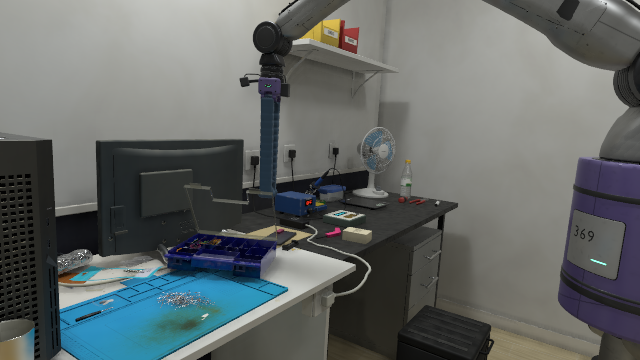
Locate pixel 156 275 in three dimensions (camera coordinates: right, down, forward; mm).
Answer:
(-422, 246, 1032)

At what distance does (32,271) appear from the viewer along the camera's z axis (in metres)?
0.628

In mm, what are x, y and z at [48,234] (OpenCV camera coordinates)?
(-433, 87, 638)

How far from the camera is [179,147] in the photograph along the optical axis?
1.188 meters

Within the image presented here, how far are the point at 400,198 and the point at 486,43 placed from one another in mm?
1033

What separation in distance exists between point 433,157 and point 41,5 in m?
2.091

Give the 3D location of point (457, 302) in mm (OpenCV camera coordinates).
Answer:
(867, 772, 2522)

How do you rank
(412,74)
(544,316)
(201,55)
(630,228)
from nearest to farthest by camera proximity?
(630,228) < (201,55) < (544,316) < (412,74)

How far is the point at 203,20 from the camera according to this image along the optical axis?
1.458 m

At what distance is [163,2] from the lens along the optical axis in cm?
132.0

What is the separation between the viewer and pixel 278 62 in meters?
1.065

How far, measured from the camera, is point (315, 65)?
2.054m

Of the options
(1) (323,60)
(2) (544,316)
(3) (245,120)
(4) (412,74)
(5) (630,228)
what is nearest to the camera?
(5) (630,228)

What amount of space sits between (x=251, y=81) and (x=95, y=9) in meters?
0.511

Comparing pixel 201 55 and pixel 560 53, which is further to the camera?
pixel 560 53

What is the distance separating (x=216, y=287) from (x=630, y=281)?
2.865 ft

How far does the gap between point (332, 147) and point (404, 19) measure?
39.33 inches

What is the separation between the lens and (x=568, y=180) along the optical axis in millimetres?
2125

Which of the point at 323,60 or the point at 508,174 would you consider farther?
the point at 508,174

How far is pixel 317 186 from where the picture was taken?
1.841m

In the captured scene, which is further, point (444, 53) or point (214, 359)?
point (444, 53)

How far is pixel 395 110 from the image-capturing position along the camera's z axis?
103.90 inches

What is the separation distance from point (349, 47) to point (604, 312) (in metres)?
1.437
